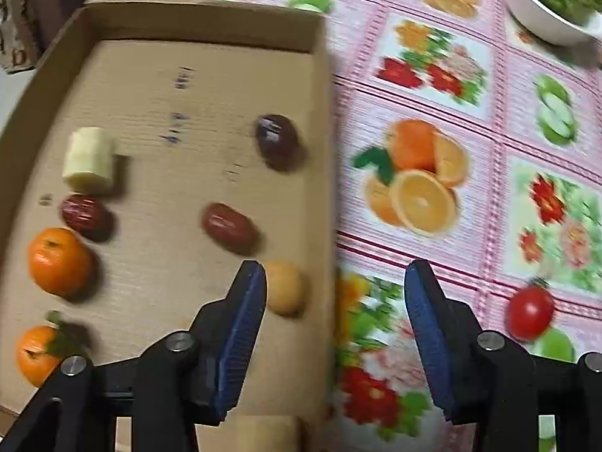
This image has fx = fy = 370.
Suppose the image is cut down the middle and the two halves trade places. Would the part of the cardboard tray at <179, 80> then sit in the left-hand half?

No

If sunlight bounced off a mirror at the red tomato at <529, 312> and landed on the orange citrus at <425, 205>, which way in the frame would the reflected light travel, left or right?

Left

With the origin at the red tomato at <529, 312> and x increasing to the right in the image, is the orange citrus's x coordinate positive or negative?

Negative

